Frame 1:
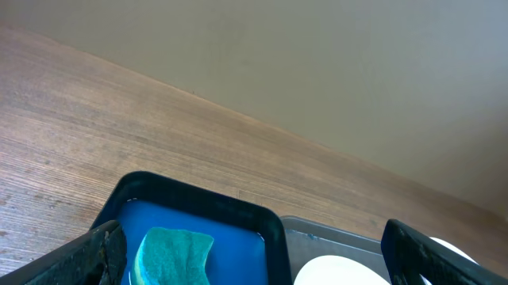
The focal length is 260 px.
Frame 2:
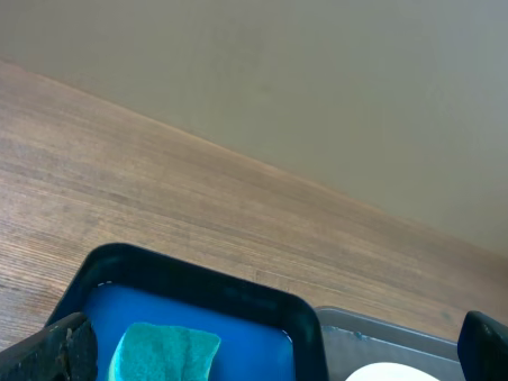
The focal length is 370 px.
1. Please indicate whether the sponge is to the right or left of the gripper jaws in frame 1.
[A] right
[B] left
B
